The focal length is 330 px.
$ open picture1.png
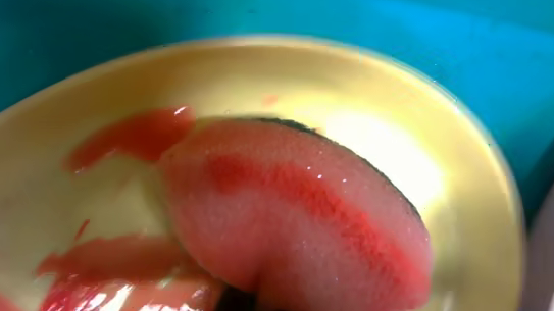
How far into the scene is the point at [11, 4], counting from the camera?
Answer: 6.9 cm.
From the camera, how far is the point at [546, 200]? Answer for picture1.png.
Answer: 13.7 cm.
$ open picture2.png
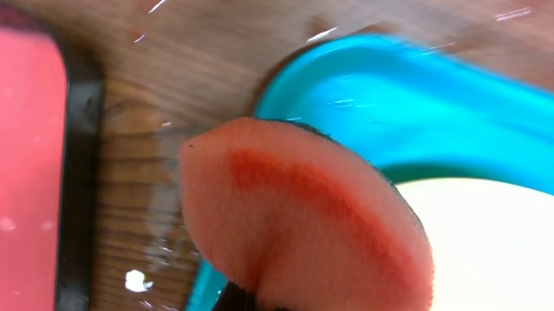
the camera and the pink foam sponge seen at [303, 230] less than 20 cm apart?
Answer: Yes.
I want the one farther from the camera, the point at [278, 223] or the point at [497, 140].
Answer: The point at [497, 140].
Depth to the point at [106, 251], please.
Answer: 17.2 cm.
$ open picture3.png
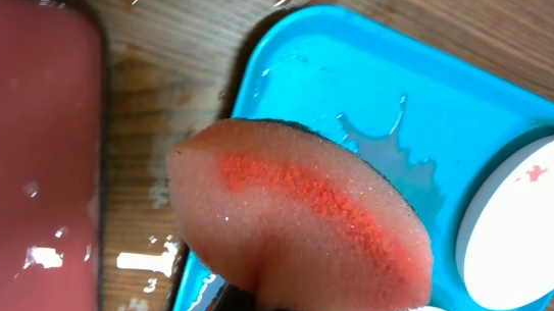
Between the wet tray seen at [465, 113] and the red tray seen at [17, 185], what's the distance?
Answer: 30.8 cm.
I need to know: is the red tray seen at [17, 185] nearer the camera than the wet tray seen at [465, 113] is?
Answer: Yes.
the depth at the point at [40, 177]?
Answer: 17.8 cm.
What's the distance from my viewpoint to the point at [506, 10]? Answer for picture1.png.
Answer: 10.9 cm.
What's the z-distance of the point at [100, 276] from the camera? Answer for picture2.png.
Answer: 17.5 cm.
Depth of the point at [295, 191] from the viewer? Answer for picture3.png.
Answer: 7.3 cm.
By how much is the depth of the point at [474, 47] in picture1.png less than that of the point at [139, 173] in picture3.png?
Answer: 8.9 cm.
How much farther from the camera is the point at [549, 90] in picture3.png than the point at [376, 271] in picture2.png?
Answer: 21.9 cm.
